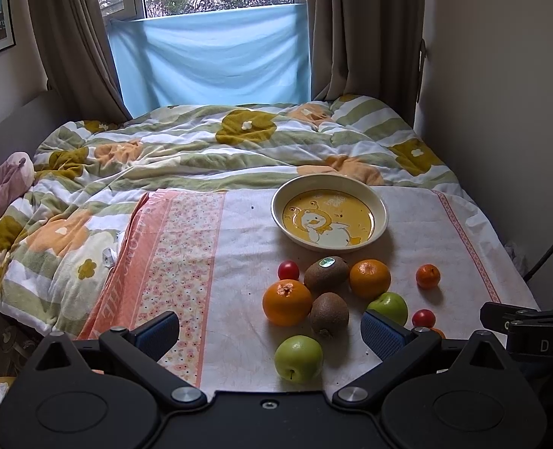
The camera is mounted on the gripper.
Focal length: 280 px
Between point (173,154) and point (183,114), which is further from where the shot was taken? Use a full sentence. Given point (183,114) and point (173,154), the farther one from the lens is point (183,114).
need distance point (256,160) to point (391,22)
Tell me briefly. From point (256,160) to point (391,22) it is 107.5 cm.
What is the depth value of point (273,107)? Tell me briefly. Judging by eye, point (273,107) is 136.5 cm from the camera.
Camera-to-point (391,22) range? Use a full sentence. Seen from the camera, point (391,22) lies at a depth of 109.1 cm.
I want to know how far point (173,154) is from point (123,257). Use a full sentence. In the real scene, point (173,154) and point (123,257) are separated by 73.3 cm, point to point.
how far apart point (273,107) and point (49,293)
Use a full sentence. The vector from point (273,107) to point (49,293) has a length of 126.9 cm.
Could you estimate how far point (123,257) is from the camera? Tell me briefly. The picture puts point (123,257) at a depth of 40.3 cm.
Range to point (49,293)? Tell me briefly. Point (49,293) appears at a camera distance of 61.0 cm.
